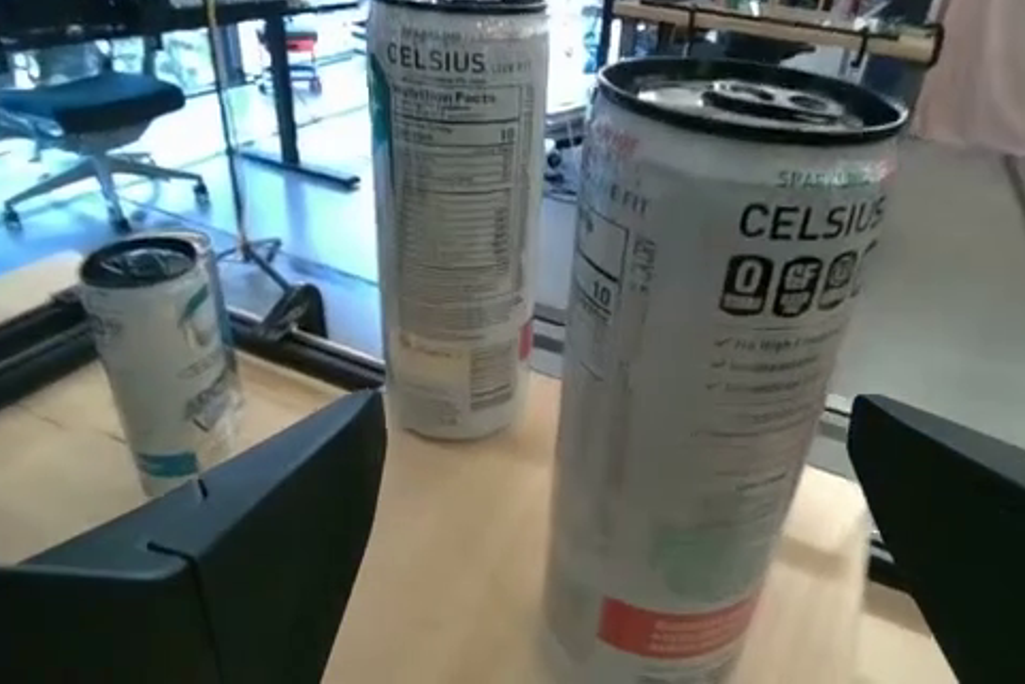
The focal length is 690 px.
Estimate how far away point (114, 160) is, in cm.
273.4
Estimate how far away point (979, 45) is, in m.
3.98
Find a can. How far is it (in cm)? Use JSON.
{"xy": [145, 282], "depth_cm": 33.8}
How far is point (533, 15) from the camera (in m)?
0.20
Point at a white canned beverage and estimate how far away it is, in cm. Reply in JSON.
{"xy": [738, 150], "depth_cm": 10.6}
